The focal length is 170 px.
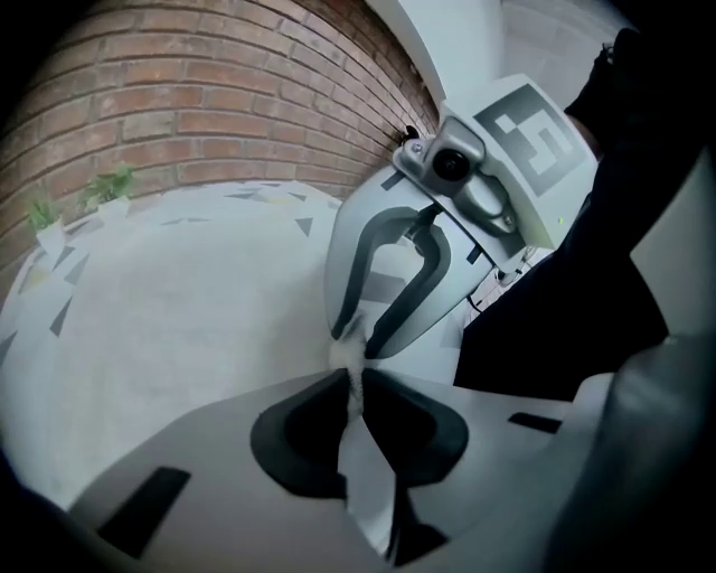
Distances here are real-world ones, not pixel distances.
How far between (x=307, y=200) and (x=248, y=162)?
213 mm

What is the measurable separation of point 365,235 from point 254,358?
0.391 ft

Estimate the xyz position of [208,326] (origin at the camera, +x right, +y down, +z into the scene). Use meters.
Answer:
(-0.117, 0.032, 0.109)

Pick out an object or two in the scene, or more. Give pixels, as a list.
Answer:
- towel [168, 292]

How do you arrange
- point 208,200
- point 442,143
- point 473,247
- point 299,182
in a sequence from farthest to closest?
point 299,182
point 208,200
point 473,247
point 442,143

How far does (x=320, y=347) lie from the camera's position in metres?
0.133

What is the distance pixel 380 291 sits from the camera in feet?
0.700

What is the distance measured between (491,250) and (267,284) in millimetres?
199

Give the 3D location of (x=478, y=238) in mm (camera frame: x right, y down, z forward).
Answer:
(88, -34, 102)

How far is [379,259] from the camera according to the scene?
27.8 cm

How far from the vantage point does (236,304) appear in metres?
0.132

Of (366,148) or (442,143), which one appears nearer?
(442,143)

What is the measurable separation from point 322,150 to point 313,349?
664 millimetres

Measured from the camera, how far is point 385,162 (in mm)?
816

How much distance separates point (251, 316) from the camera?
5.14 inches

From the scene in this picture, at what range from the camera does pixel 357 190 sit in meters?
0.111

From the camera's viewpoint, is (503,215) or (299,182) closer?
(503,215)

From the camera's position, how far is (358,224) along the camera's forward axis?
111 millimetres
